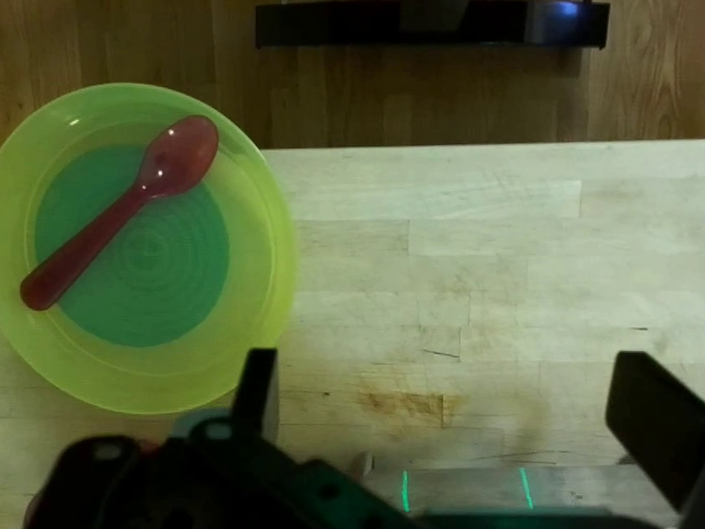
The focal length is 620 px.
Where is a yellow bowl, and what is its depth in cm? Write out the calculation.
Position in the image: (258, 253)
Edge pixels: (24, 360), (246, 134)
Apparent span = √((246 − 24)² + (360 − 134)²) = 317 px
True span ≈ 18.4 cm
Distance = focal length × true span / apparent span = 620 × 18.4 / 317 = 36.0 cm
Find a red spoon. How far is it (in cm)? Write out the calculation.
Position in the image: (118, 217)
Edge pixels: (22, 298), (215, 126)
Apparent span = √((215 − 22)² + (298 − 126)²) = 259 px
True span ≈ 15.3 cm
Distance = focal length × true span / apparent span = 620 × 15.3 / 259 = 36.6 cm
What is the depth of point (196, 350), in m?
0.37
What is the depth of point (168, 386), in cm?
35.9
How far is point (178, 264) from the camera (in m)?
0.37
